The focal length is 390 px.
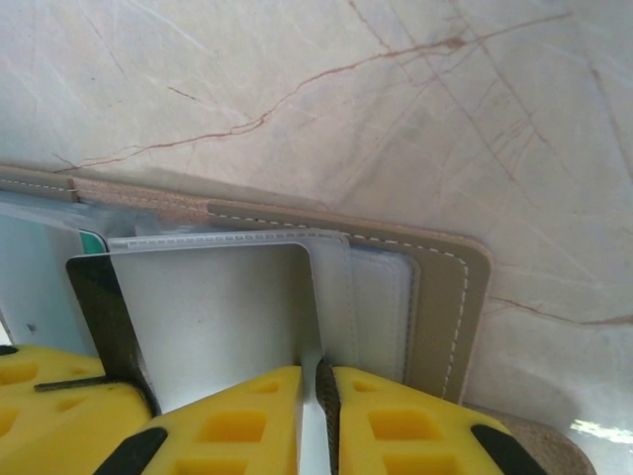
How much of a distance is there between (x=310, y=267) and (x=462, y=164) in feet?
0.11

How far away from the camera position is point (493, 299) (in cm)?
7.3

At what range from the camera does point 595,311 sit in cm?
6.6

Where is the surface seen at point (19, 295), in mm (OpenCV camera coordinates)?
(-90, 17, 118)

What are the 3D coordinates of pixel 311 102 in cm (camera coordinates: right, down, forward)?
(0.0, -2.4, 6.9)

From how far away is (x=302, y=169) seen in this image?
0.08m

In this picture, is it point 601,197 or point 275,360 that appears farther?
point 275,360

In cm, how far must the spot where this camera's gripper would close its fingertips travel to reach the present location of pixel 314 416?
1.2

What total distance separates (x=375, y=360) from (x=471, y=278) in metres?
0.03

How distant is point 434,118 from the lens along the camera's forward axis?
6.3 centimetres

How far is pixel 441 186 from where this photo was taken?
0.220 ft

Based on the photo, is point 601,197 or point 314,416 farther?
point 314,416

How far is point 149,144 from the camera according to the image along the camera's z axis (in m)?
0.09

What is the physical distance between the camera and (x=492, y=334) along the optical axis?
76 millimetres

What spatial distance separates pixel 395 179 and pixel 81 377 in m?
0.09

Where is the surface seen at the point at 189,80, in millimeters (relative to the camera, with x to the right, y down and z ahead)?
(-24, -31, 77)

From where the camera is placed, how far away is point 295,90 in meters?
0.07

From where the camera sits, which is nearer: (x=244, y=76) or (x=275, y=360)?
(x=244, y=76)

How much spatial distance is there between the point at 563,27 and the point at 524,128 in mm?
13

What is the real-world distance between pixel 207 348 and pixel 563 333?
0.08 m

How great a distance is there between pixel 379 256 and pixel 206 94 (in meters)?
0.05

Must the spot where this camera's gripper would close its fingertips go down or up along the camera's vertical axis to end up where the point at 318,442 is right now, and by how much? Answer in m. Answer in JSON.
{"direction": "down", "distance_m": 0.019}

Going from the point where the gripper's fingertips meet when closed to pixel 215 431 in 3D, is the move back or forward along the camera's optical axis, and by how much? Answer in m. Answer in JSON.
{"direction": "back", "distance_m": 0.024}

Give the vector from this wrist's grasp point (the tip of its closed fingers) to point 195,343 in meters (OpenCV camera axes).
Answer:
(-0.030, -0.009, 0.002)

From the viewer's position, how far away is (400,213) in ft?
0.24
